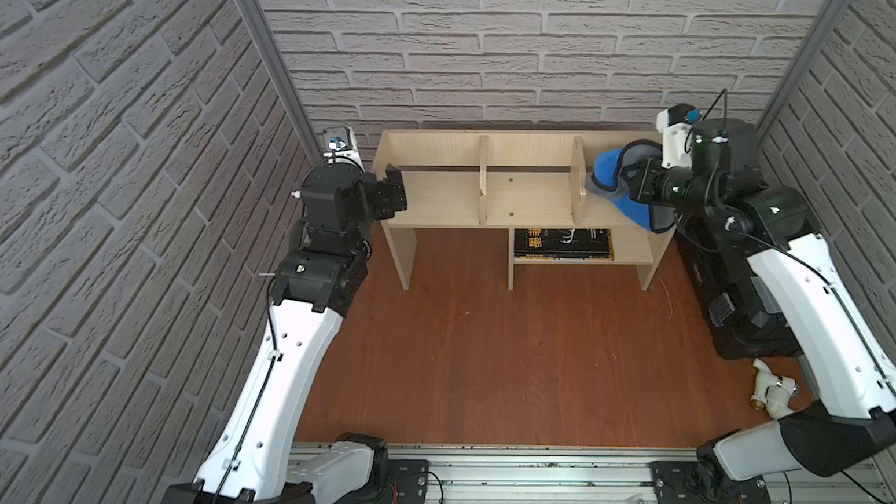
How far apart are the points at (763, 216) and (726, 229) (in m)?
0.039
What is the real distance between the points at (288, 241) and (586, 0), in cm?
74.3
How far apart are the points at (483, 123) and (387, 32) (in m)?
0.314
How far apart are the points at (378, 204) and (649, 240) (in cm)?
61.8
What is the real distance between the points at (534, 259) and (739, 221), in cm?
50.3
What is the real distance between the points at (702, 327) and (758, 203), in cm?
58.7
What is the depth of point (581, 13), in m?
0.886
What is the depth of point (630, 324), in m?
0.962
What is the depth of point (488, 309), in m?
0.981
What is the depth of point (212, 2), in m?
0.777
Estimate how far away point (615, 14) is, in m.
0.892
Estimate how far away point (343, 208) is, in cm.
48.2
